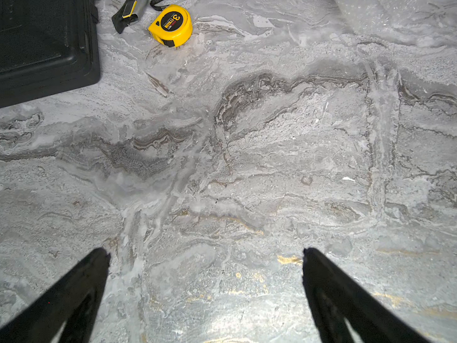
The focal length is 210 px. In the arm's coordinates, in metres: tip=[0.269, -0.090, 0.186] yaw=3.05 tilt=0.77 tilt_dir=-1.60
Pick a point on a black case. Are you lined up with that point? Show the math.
Black case: pixel (27, 54)
Spot straight below the gripper: (217, 233)
Offset right in the picture ≈ -0.251 m
Offset up in the picture ≈ 0.214 m
Picture right, in the arm's axes = (cos(yaw), sin(yaw)) = (cos(3.05), sin(3.05)) = (-0.996, 0.091)
Picture up, in the arm's axes = (-sin(yaw), cos(yaw)) = (-0.091, -0.996)
Move = offset right * picture right + offset up * picture up = -0.251 * (-0.996, 0.091) + 0.214 * (-0.091, -0.996) = (0.231, -0.236) m
New position = tip + move = (0.269, -0.090) + (0.231, -0.236) = (0.500, -0.326) m
Distance to move = sqrt(0.231^2 + (-0.236)^2) = 0.330 m
Lined up (within 0.02 m)? 0.330 >= 0.02, so no
